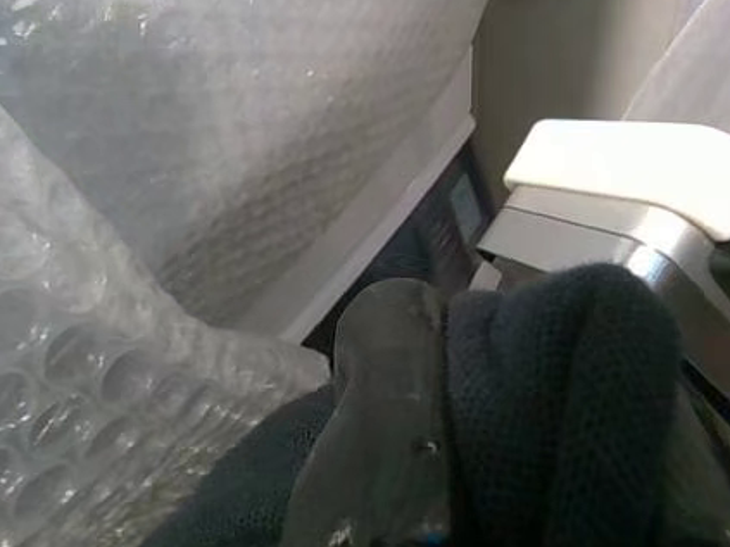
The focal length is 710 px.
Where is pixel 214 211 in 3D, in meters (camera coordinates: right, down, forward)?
(-0.037, -0.016, 0.179)

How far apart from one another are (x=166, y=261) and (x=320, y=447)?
0.347 feet

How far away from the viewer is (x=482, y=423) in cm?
6.3

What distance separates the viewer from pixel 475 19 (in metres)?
0.273

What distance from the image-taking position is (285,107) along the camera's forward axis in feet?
0.606

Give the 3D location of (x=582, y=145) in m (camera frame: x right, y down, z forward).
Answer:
(0.035, -0.021, 0.109)

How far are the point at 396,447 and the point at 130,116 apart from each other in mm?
101

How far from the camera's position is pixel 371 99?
0.227 m

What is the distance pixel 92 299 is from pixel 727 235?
0.097m

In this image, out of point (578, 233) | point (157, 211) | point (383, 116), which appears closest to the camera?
point (578, 233)

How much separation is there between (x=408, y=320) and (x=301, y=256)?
183 millimetres

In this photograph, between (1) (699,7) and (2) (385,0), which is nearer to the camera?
(2) (385,0)

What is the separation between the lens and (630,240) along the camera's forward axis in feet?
0.318

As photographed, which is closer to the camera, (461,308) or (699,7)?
(461,308)

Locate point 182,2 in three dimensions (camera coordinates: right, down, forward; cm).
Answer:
(-3.5, -5.3, 13.8)

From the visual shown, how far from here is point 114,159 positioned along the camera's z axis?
0.455ft

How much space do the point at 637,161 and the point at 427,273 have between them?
0.299 meters

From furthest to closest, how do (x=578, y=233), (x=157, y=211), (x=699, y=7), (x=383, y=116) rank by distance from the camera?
(x=699, y=7) > (x=383, y=116) > (x=157, y=211) > (x=578, y=233)

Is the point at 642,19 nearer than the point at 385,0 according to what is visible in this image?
No

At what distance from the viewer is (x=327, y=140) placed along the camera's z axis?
214 mm

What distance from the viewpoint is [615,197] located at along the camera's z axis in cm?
10.3

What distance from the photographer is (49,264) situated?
0.108 m

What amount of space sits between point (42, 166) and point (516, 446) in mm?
90
